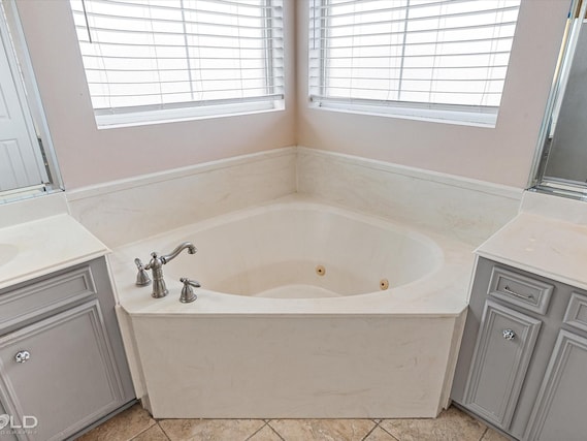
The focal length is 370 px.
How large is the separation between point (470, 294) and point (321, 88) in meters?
1.53

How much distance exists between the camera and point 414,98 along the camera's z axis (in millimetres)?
1941

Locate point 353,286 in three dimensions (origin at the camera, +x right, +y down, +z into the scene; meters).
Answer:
(0.36, 0.40, 2.23)

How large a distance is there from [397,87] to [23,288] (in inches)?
74.0

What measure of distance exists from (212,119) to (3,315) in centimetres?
132

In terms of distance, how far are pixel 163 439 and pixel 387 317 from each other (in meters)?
1.03

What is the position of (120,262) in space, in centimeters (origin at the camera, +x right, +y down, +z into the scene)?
(-80, 20, 173)

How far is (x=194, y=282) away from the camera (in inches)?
57.4

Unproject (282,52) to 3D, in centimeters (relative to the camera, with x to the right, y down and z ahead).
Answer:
(-7, -103, 229)

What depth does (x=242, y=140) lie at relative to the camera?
7.35 ft

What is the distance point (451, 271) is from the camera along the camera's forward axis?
5.38 ft

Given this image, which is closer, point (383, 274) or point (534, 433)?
point (534, 433)

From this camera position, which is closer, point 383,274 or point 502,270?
point 502,270

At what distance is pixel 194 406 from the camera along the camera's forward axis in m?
1.57

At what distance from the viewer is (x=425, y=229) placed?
2.01 meters

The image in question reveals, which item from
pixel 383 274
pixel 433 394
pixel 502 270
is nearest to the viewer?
pixel 502 270

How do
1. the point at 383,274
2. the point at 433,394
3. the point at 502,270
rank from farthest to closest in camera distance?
the point at 383,274 > the point at 433,394 > the point at 502,270

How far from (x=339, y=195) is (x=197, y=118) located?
0.97 metres

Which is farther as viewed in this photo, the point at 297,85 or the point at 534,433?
the point at 297,85

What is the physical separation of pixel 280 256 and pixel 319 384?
3.18 ft

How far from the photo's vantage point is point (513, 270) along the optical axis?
1.26 m

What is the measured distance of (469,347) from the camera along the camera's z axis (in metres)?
1.43

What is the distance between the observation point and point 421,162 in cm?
195
